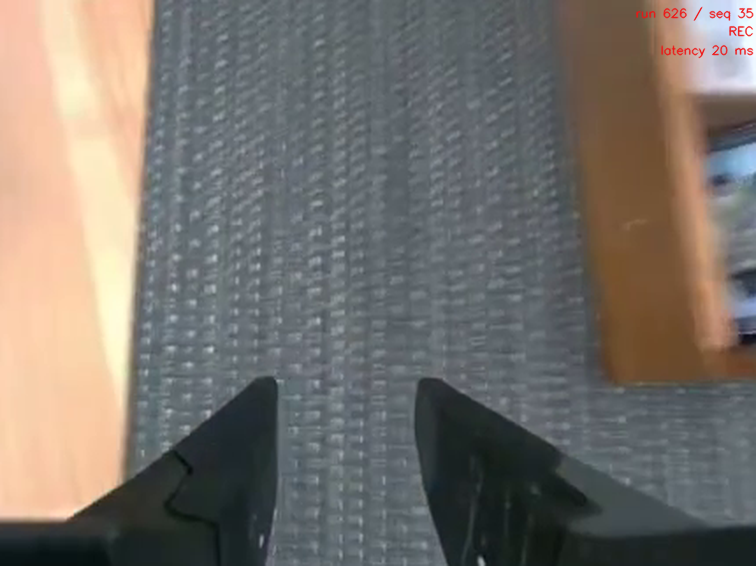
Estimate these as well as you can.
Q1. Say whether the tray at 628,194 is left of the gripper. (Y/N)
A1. N.

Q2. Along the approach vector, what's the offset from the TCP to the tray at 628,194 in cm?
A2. 9.1 cm.

